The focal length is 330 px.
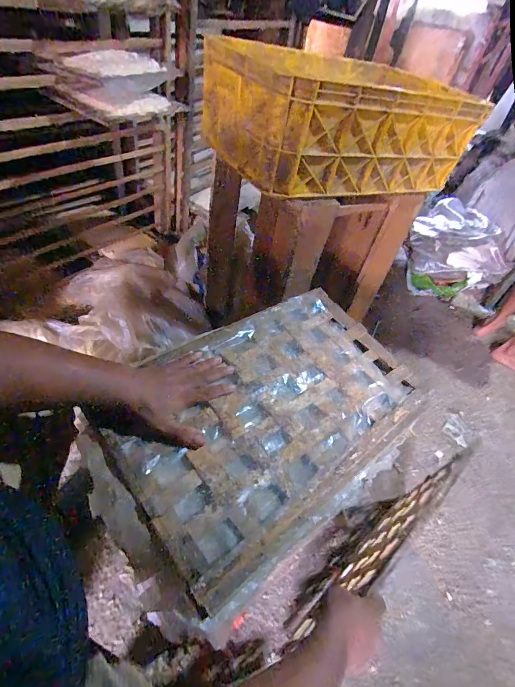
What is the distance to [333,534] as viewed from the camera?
859 millimetres

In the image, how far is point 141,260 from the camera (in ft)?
3.883

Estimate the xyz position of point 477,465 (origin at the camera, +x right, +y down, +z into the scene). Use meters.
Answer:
(0.724, 0.401, 1.099)

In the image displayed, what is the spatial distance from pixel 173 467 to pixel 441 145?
87.3 centimetres

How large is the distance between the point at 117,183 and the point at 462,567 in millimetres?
1591

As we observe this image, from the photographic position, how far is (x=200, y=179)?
148.1 cm

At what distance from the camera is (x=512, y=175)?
6.122ft

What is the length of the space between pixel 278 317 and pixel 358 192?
333 millimetres

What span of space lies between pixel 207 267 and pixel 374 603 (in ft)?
3.476

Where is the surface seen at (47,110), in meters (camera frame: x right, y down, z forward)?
(-0.561, -0.620, 0.893)

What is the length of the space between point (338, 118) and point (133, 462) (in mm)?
643

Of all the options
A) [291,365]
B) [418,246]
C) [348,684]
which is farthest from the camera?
[418,246]

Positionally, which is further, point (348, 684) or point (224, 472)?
point (348, 684)

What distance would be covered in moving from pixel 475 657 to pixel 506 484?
1.663ft

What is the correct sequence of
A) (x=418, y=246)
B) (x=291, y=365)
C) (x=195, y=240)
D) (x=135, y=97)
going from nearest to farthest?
(x=291, y=365)
(x=135, y=97)
(x=195, y=240)
(x=418, y=246)

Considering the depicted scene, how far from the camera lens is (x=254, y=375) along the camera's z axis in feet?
1.905

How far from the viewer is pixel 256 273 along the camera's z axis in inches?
49.91

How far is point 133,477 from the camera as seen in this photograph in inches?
17.29

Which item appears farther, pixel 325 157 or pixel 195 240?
pixel 195 240

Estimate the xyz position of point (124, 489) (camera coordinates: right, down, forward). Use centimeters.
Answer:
(-17.1, 18.8, 43.0)

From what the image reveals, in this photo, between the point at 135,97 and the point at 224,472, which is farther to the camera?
the point at 135,97

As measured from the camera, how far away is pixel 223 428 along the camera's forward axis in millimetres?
509

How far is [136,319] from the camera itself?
1.195 metres
